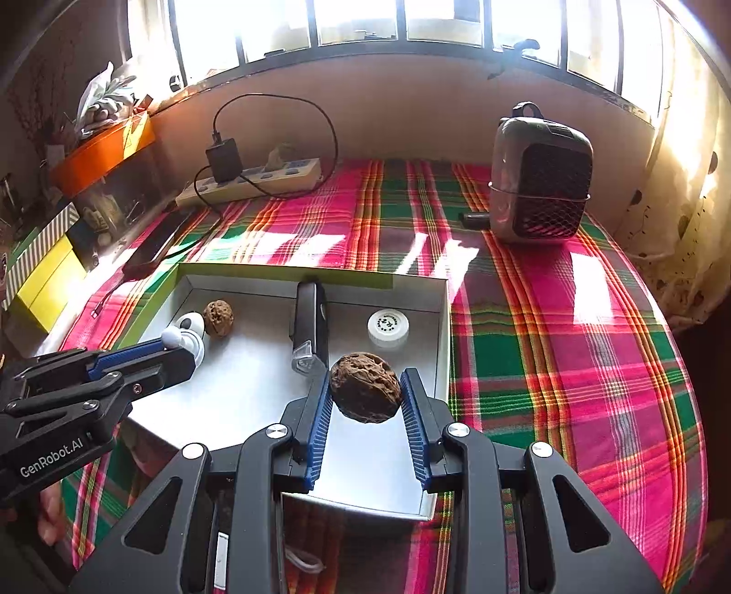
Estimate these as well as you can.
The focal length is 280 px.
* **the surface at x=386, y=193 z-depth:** 0.349 meters
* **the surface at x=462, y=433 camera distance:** 0.075 meters
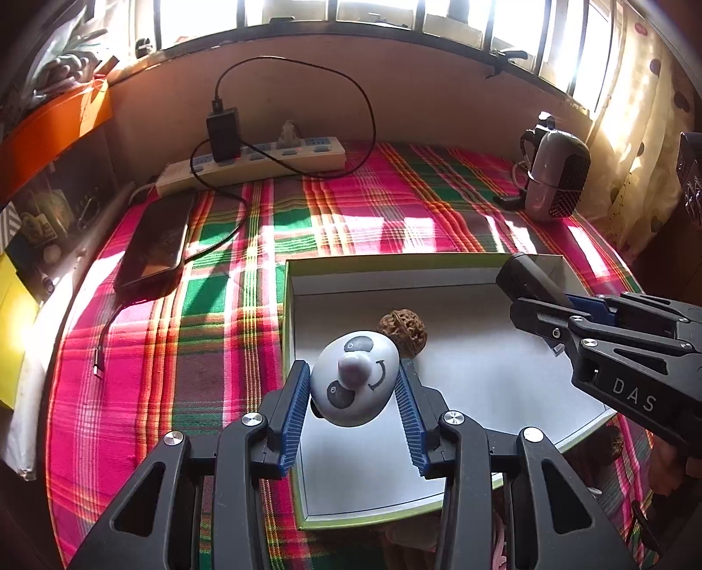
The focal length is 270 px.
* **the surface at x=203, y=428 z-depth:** 0.126 meters
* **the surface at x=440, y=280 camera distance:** 0.195 meters
